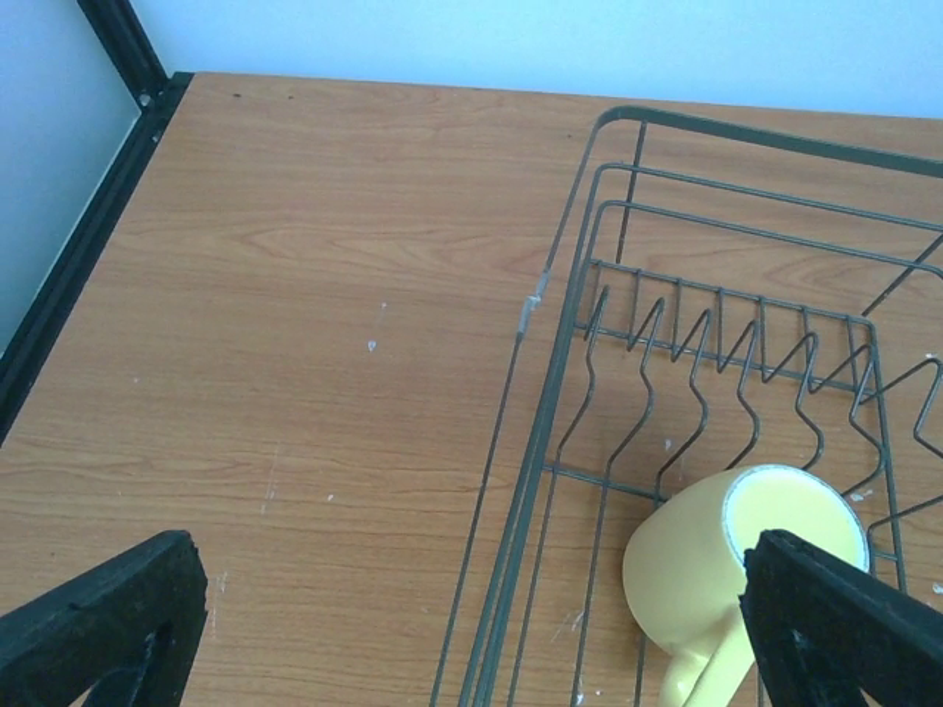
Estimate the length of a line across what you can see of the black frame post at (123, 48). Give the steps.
True size ≈ 4.0 cm
Edges: (109, 57), (146, 36)
Apparent size = √((146 - 109)² + (57 - 36)²) = 43 px
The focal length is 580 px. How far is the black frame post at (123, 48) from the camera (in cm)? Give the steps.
Depth = focal length × true size / apparent size = 580 × 4.0 / 43 = 54.0 cm
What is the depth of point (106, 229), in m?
0.477
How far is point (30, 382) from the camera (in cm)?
40.0
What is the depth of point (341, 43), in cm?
52.9
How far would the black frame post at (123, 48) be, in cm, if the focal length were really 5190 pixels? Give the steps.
Depth = focal length × true size / apparent size = 5190 × 4.0 / 43 = 482.8 cm
